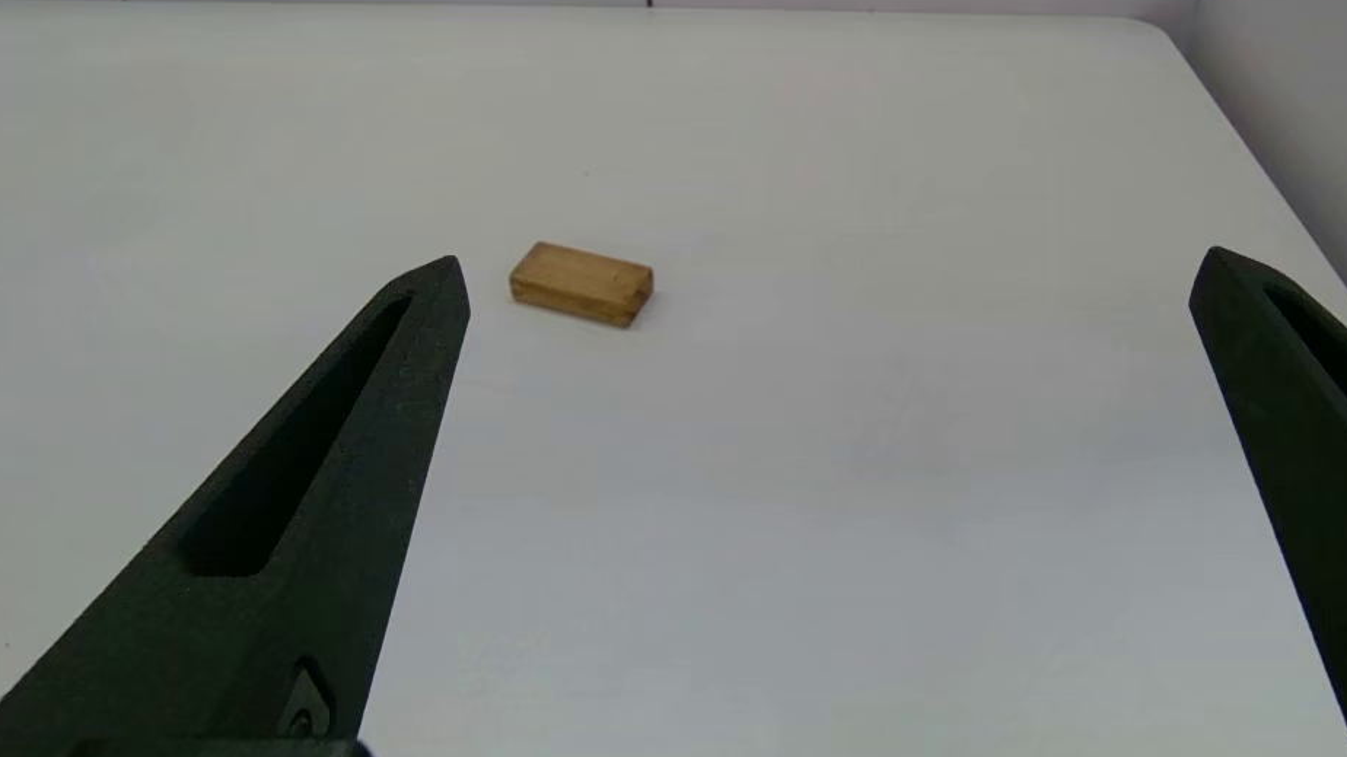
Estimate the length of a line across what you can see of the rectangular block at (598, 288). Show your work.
Real span ~ 6.0 cm
Edge pixels: (514, 267), (647, 300)
Span in the image = sqrt((647 - 514)**2 + (300 - 267)**2) = 137 px
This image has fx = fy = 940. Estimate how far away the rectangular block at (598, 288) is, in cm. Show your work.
Depth = focal length * real span / span in the image = 940 * 6.0 / 137 = 41.2 cm
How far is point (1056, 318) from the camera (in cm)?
40.8
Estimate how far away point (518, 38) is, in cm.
63.4
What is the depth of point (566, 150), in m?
0.519
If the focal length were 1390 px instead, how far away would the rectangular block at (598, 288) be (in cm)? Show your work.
Depth = focal length * real span / span in the image = 1390 * 6.0 / 137 = 60.9 cm
